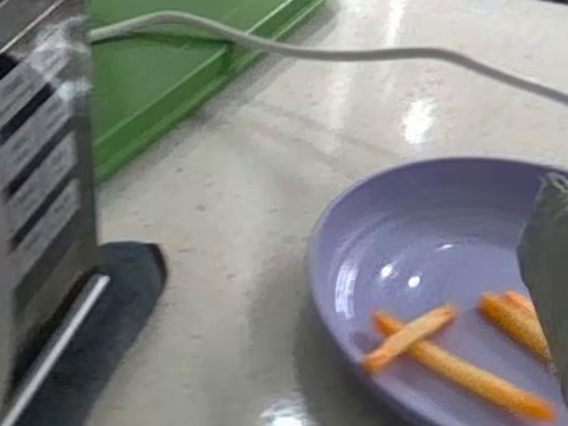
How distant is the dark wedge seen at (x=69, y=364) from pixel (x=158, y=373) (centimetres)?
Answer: About 3.8 centimetres
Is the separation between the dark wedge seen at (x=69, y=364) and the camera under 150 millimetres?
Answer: No
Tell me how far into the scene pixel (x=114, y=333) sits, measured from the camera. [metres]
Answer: About 0.349 metres
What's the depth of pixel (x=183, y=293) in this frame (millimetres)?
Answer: About 386 millimetres
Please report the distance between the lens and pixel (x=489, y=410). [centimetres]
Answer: About 35.1 centimetres
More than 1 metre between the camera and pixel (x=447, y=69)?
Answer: No
